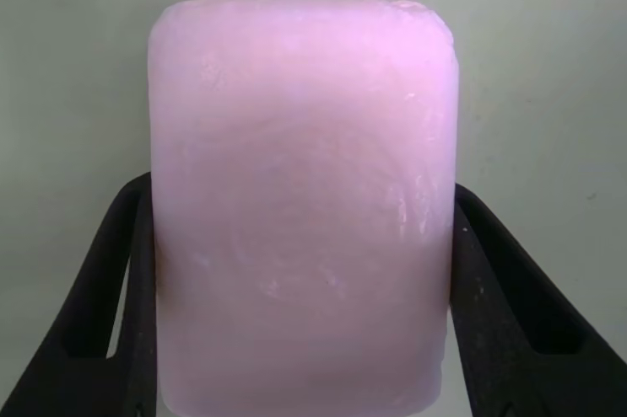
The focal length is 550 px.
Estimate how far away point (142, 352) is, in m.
0.091
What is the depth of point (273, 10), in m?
0.113
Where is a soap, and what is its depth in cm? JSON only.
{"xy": [305, 82], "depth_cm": 11.1}
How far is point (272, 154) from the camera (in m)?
0.113
